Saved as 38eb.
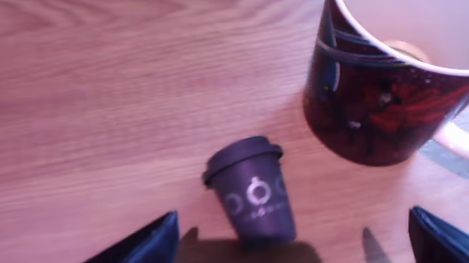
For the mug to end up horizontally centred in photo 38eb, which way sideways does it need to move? Left
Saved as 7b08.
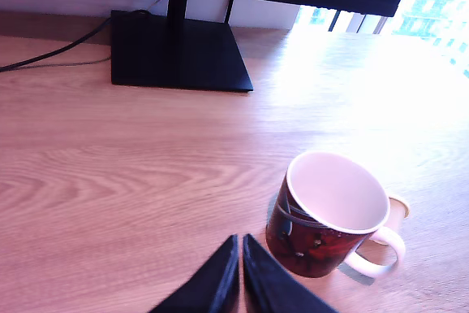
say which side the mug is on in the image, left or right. Right
